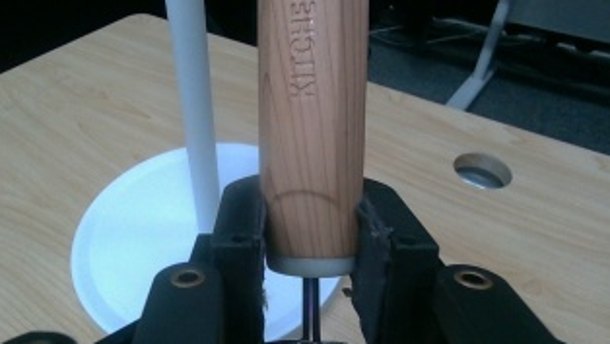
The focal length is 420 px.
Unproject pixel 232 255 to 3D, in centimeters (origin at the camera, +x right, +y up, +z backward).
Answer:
(-1.3, -1.5, -7.4)

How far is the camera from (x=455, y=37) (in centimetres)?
189.2

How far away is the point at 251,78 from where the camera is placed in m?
0.51

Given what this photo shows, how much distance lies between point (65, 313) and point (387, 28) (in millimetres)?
1998

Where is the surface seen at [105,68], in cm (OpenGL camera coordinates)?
(-25.5, 13.2, -52.4)

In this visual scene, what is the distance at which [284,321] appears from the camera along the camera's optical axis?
26.7 centimetres

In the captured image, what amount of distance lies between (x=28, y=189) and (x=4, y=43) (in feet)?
3.47

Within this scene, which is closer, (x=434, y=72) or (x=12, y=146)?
(x=12, y=146)

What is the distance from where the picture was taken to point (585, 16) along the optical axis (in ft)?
4.62

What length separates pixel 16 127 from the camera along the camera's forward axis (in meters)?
0.43

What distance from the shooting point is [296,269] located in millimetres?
96

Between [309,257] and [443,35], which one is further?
[443,35]

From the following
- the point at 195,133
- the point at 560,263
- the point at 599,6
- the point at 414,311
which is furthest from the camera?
the point at 599,6

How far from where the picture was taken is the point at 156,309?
2.36 inches

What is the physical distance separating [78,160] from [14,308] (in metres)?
0.16

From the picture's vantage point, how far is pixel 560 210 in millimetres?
369

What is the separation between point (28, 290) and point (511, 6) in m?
1.62

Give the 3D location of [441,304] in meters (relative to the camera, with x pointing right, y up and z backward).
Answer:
(0.022, -0.022, -0.070)

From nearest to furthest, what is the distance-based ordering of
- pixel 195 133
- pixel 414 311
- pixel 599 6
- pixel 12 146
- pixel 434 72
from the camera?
pixel 414 311 → pixel 195 133 → pixel 12 146 → pixel 599 6 → pixel 434 72

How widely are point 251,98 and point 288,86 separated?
40.0 cm

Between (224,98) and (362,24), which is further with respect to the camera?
(224,98)

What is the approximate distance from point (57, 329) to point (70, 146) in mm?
208

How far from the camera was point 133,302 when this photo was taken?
27.1cm
